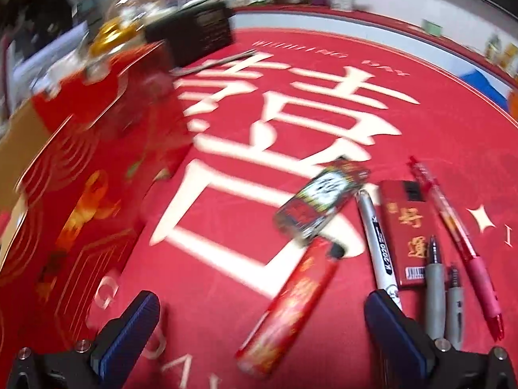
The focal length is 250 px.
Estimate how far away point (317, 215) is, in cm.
13.0
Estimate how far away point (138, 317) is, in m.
0.086
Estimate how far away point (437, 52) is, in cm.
85.0
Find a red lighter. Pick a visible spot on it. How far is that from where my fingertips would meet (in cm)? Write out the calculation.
Where the fingertips would meet: pixel (261, 287), depth ~ 13.1 cm
Red lighter: pixel (284, 319), depth ~ 10.4 cm
Forward = object depth - fingertip depth = 10.4 - 13.1 = -2.7 cm
Right of the fingertips ~ 1.0 cm
Down from the fingertips ~ 0.8 cm
Distance = sqrt(forward**2 + right**2 + down**2) = sqrt((-2.7)**2 + 1.0**2 + 0.8**2) = 3.0 cm
